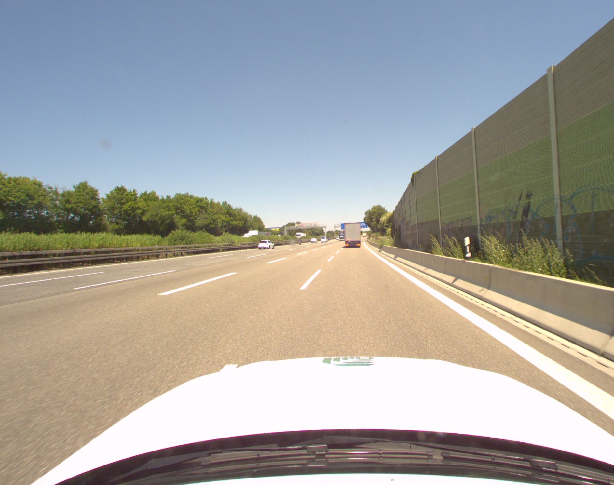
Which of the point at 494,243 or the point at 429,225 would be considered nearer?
the point at 494,243

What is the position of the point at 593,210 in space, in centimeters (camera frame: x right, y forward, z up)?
(592, 583, 64)

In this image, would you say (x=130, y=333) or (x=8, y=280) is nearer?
(x=130, y=333)

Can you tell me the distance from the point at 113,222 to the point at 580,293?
70.6 m

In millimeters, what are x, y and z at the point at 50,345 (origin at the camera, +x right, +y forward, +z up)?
(-3908, 5457, -1575)

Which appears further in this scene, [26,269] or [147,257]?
[147,257]

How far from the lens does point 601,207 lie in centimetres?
560

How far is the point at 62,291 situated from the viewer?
37.8ft

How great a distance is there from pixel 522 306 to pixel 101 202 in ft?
236

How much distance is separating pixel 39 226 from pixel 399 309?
5526cm

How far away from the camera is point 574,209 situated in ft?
20.7

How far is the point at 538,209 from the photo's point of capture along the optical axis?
7557mm

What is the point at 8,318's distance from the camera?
7.62m

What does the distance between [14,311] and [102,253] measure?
18458mm

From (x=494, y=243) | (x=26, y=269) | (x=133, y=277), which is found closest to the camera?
(x=494, y=243)

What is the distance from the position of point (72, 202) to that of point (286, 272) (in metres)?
49.0

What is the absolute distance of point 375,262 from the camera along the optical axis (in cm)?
1934

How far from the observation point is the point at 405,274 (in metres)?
12.7

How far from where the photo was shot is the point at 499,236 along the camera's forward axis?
7.97 meters

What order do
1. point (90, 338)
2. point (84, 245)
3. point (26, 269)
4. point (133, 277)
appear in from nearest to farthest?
point (90, 338)
point (133, 277)
point (26, 269)
point (84, 245)

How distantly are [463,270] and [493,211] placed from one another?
2.63m

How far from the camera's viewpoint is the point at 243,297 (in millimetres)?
8893

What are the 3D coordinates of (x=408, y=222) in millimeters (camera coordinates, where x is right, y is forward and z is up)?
(8295, 24524, 1578)
